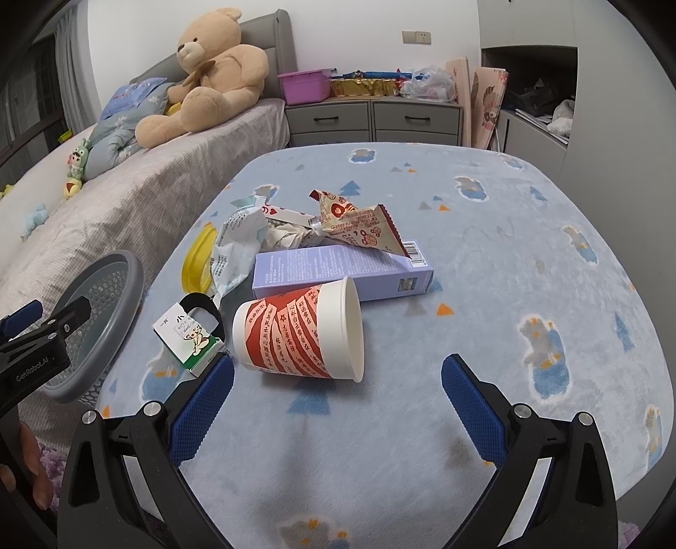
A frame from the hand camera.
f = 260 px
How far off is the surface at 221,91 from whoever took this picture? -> 0.939 m
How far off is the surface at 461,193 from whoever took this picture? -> 0.355 m
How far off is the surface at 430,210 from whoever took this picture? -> 0.326 m
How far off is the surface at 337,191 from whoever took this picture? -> 0.380 m
